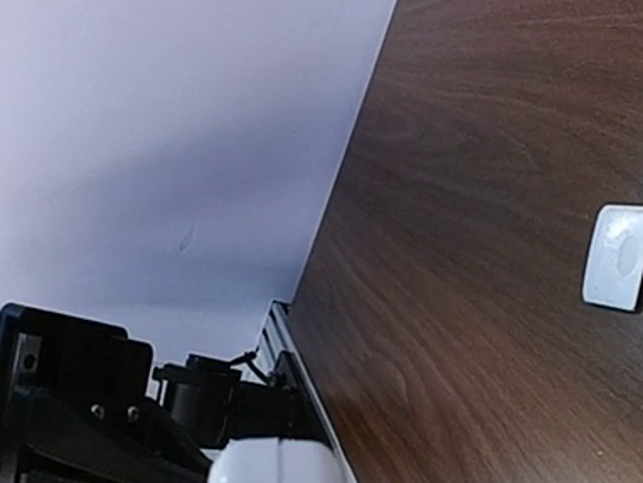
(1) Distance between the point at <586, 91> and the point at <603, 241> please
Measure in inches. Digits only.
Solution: 3.8
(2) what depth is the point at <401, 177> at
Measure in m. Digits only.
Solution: 0.506
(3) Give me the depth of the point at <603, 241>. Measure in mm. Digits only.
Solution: 259
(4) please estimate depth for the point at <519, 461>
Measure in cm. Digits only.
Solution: 27.7
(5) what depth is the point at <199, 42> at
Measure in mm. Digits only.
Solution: 628
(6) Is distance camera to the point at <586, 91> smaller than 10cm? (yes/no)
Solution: No.
